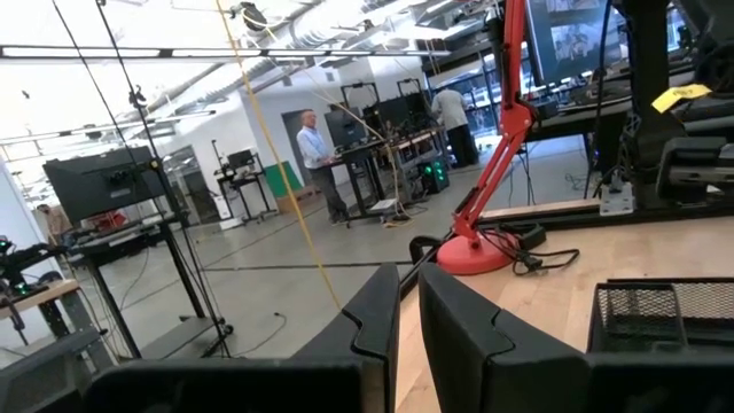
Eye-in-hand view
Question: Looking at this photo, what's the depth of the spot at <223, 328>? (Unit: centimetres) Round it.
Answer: Approx. 285 centimetres.

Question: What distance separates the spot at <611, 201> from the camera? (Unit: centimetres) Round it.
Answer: Approx. 69 centimetres.

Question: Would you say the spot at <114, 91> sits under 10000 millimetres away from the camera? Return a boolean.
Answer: True

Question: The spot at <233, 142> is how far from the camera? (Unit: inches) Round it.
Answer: Approx. 228 inches.

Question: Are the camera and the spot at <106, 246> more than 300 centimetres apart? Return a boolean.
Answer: False

